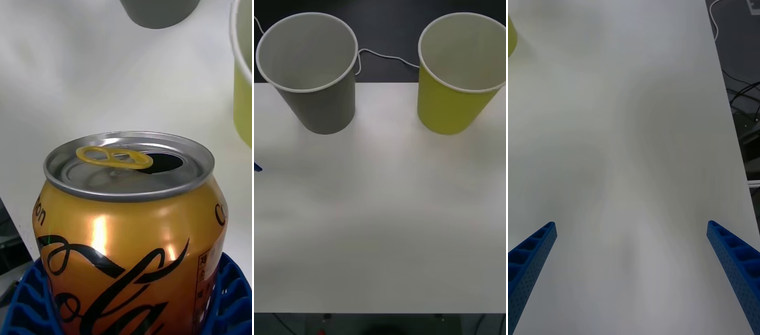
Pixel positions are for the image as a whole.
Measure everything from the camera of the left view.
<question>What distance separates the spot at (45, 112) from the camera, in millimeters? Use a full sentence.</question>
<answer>The estimated depth of the spot at (45, 112) from the camera is 576mm.</answer>
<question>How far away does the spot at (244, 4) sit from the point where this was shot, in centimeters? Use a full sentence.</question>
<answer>The range from the camera to the spot at (244, 4) is 24.4cm.</answer>
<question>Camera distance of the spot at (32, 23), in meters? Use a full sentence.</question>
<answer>The spot at (32, 23) appears at a camera distance of 0.634m.</answer>
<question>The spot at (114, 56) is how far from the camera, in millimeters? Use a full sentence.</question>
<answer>The spot at (114, 56) lies at roughly 556mm from the camera.</answer>
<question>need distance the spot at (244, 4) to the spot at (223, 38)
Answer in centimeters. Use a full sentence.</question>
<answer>The segment joining the spot at (244, 4) and the spot at (223, 38) has a length of 27.8cm.</answer>
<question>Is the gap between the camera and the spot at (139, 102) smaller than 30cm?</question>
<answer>no</answer>
